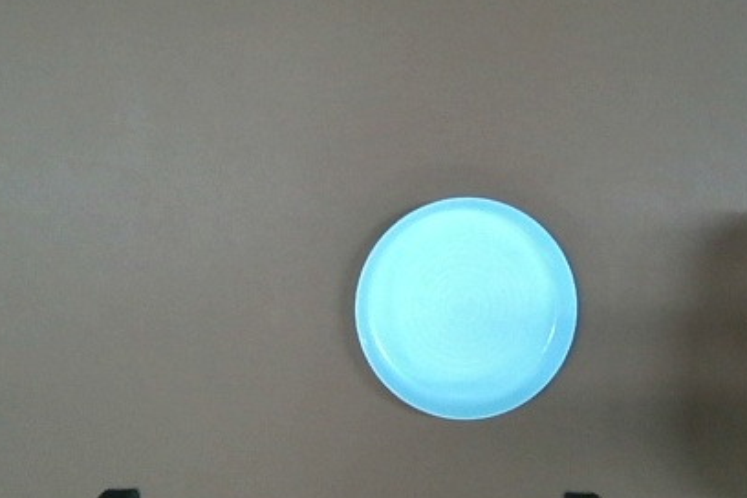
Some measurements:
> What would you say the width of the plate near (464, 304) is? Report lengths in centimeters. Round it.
Best guess: 19 cm.
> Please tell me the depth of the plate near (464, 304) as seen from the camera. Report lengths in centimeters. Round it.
61 cm, roughly.
